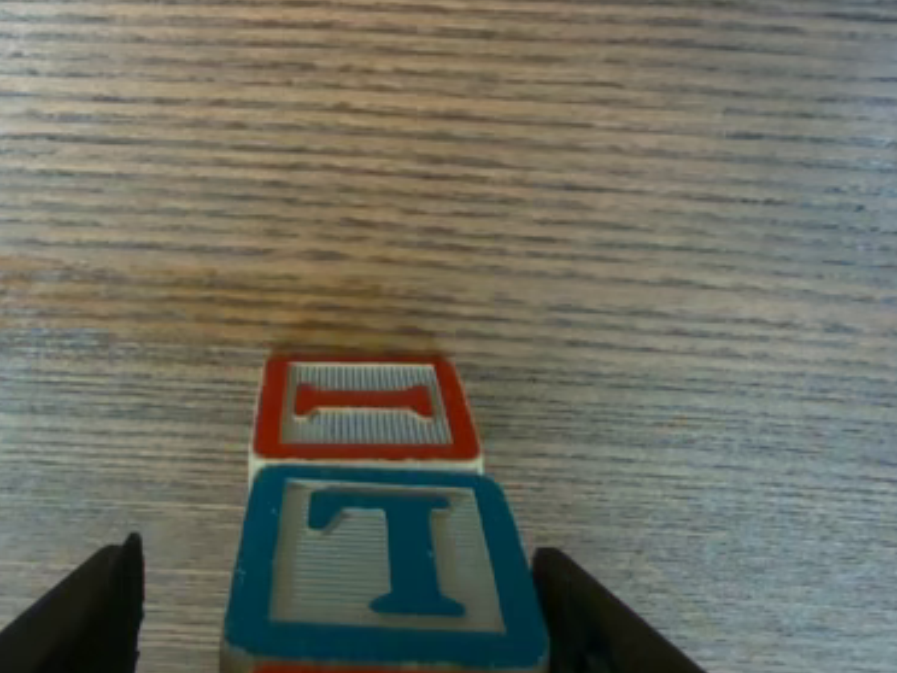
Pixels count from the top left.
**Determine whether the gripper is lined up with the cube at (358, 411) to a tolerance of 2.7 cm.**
Yep

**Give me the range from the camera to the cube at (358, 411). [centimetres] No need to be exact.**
11

